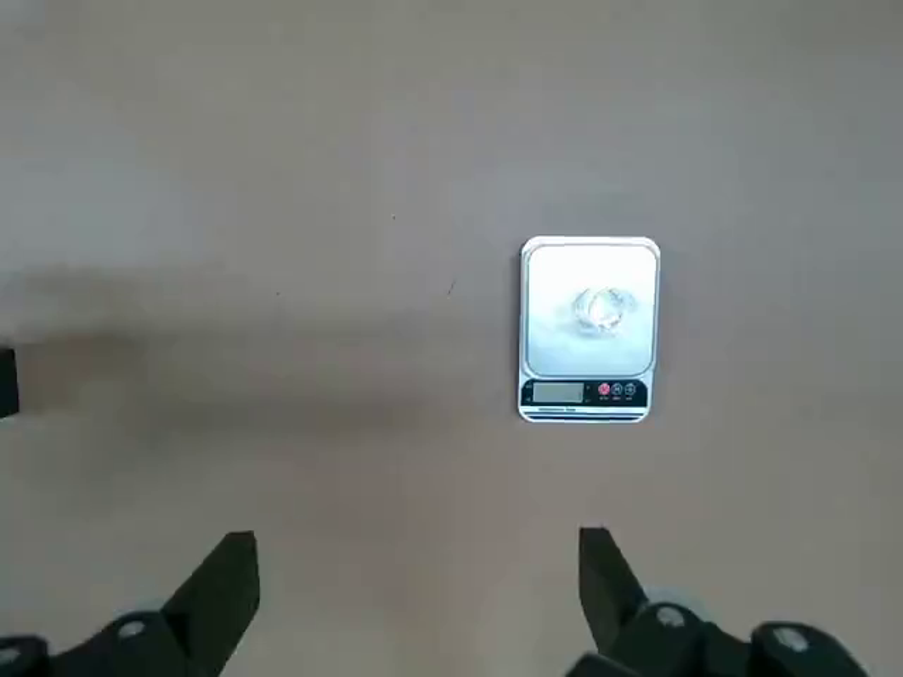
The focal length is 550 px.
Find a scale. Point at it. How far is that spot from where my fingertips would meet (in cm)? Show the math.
Where the fingertips would meet: pixel (423, 532), depth ≈ 15.6 cm
Scale: pixel (587, 288), depth ≈ 57.1 cm
Ahead = object depth − fingertip depth = 57.1 − 15.6 = 41.5 cm
Right of the fingertips ≈ 14.9 cm
Down from the fingertips ≈ -11.0 cm
Total distance = √(ahead² + right² + down²) = √(41.5² + 14.9² + (-11.0)²) = 45.4 cm
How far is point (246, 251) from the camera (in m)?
0.60
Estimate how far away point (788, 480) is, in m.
0.63
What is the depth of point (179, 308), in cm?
61.5
